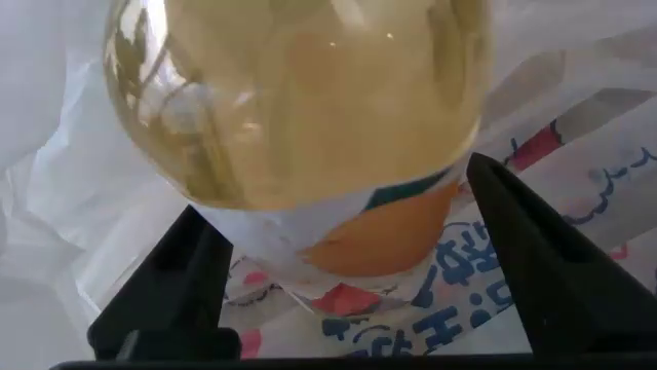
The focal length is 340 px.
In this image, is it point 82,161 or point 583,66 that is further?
point 583,66

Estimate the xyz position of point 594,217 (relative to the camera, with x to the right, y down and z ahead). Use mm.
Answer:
(133, 17, 165)

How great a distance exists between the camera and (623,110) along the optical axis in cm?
18.6

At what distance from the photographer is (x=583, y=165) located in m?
0.18

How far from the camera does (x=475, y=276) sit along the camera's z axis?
0.516 ft

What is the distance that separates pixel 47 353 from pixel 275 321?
0.10m

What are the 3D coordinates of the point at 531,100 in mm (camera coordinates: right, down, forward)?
(117, -47, 192)

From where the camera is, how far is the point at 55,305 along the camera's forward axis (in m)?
0.15

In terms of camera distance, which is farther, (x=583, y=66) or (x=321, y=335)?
(x=583, y=66)

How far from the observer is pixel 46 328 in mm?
147

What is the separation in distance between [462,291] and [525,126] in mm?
102

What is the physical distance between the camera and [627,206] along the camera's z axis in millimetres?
166

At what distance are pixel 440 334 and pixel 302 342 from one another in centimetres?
6.1

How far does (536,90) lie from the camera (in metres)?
0.19

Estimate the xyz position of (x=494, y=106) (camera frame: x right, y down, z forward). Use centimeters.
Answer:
(9.5, -4.4, 19.2)

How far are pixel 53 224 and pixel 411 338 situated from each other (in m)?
0.17

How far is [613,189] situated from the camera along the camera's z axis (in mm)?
170

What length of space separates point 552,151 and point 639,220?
0.05m

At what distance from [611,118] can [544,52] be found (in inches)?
2.07

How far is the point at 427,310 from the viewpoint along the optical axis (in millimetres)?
153
